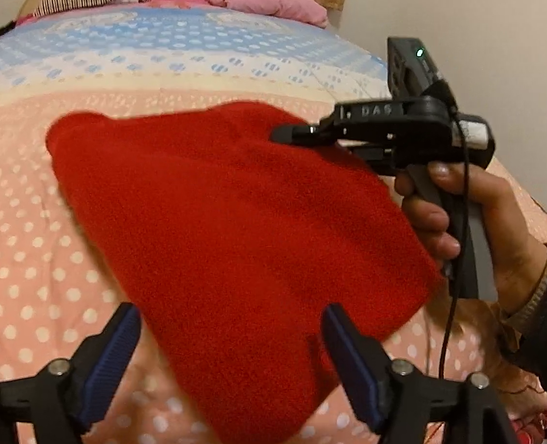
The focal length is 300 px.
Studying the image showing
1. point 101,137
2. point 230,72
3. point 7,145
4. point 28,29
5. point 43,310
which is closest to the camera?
point 43,310

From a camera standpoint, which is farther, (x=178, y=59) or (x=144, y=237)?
(x=178, y=59)

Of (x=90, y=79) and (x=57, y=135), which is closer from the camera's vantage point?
(x=57, y=135)

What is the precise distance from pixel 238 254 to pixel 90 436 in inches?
5.14

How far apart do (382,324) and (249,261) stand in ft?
0.287

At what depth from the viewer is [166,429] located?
0.392ft

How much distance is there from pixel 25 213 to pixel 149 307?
0.155 metres

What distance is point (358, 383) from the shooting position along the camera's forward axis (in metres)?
0.075

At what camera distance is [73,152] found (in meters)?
0.175

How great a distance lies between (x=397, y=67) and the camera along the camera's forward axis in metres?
0.202

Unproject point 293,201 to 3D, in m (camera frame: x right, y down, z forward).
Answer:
(0.013, -0.013, 0.187)

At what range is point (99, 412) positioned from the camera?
0.058m

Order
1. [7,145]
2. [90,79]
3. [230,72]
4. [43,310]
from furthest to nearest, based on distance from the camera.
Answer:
1. [230,72]
2. [90,79]
3. [7,145]
4. [43,310]

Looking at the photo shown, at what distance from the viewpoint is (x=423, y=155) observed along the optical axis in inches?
7.34

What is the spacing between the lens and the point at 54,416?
0.042 meters

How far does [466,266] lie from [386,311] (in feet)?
0.258

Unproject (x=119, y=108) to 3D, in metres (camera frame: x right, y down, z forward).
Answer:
(-0.187, -0.145, 0.313)

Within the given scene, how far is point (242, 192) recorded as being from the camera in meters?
0.181

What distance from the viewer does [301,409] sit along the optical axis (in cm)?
11.1

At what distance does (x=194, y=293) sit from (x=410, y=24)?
236.3cm

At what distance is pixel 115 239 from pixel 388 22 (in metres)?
2.470

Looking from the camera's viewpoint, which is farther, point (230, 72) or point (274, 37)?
point (274, 37)

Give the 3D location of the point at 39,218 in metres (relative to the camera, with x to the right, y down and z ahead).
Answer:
(-0.183, -0.004, 0.178)
